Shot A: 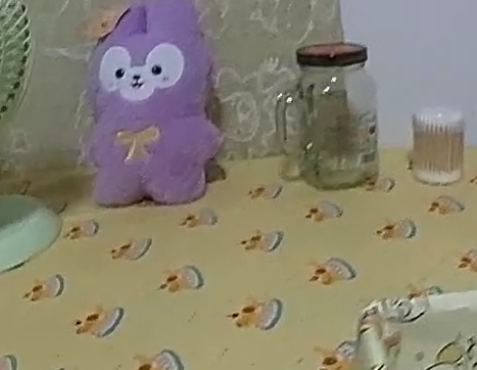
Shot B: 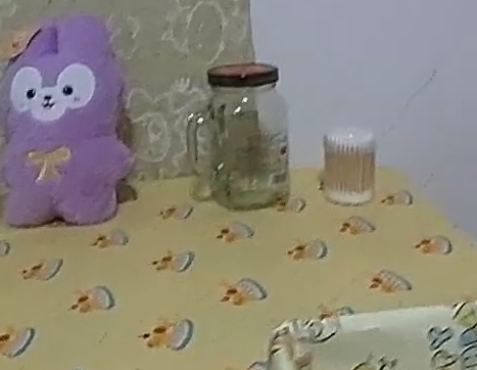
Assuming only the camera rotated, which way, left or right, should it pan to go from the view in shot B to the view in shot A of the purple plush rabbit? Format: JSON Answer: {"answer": "left"}
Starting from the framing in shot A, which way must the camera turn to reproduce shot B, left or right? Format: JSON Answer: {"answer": "right"}
